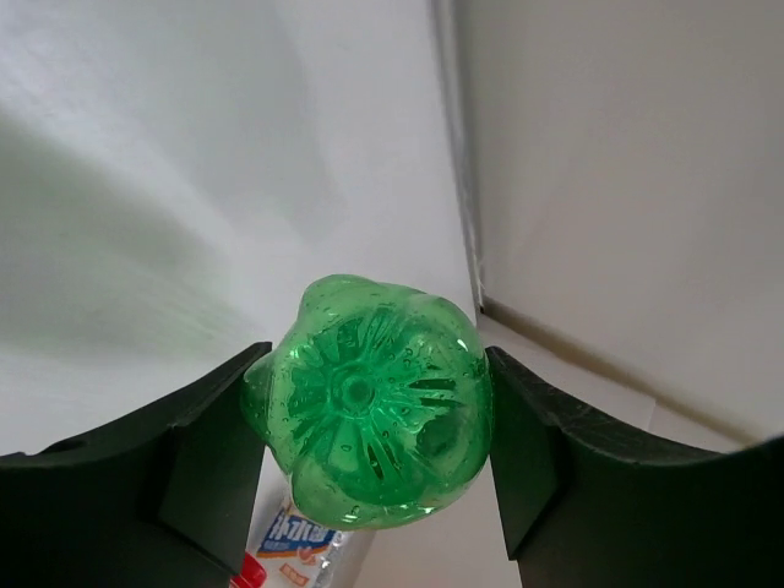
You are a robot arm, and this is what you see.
Operator: Estimate the green bottle's real width, not how big it looks in the image.
Robot: Around 6.2 cm
